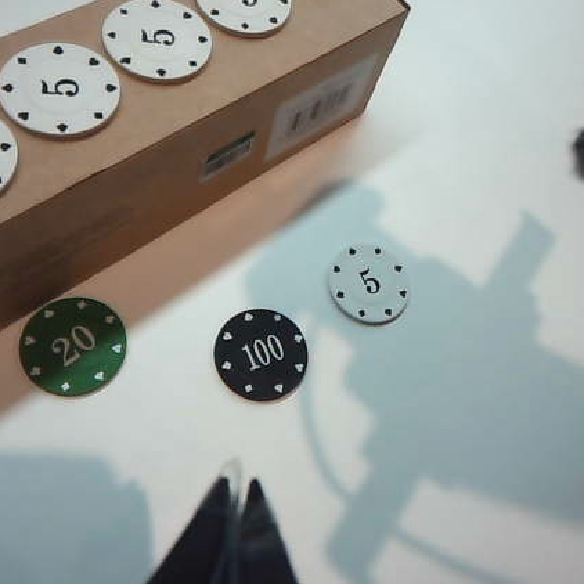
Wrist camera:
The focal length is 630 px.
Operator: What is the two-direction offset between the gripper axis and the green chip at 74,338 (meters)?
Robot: Go 0.078 meters left and 0.066 meters down.
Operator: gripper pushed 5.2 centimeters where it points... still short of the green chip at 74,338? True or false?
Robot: True
